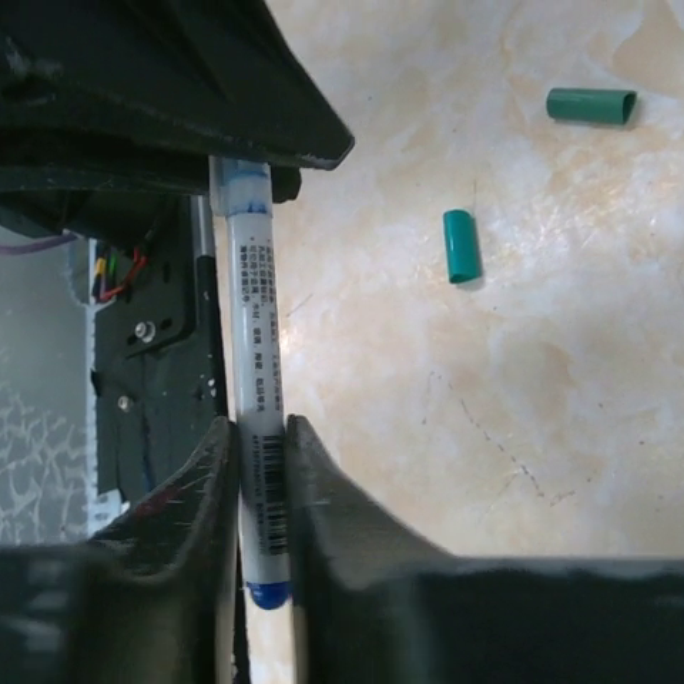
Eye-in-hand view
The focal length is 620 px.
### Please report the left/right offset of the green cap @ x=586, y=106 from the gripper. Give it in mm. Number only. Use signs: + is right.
122

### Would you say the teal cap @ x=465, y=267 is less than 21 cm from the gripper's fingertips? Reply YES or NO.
YES

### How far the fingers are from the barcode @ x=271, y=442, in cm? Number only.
0.9

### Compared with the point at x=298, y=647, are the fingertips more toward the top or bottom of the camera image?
top

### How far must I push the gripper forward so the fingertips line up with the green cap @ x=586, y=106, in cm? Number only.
14.4

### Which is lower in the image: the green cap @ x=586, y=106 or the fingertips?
the fingertips

